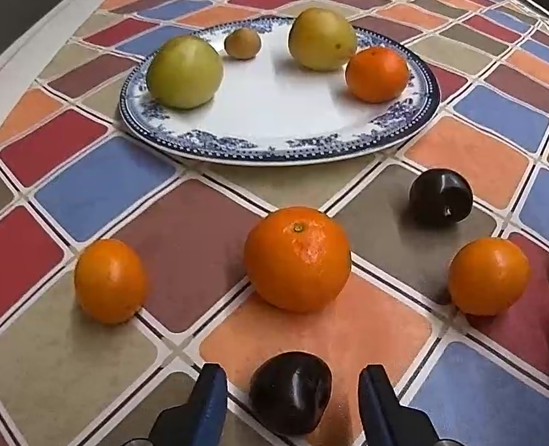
In camera coordinates, point column 210, row 94 has a depth of 24.1 cm.
Of the glossy dark plum at column 289, row 390 and point column 433, row 252, the one farther from the camera is point column 433, row 252.
The range from the camera to point column 192, row 96 is 23.4 cm.
Between point column 486, row 297 and point column 188, row 295, the one closer to the camera is point column 486, row 297.
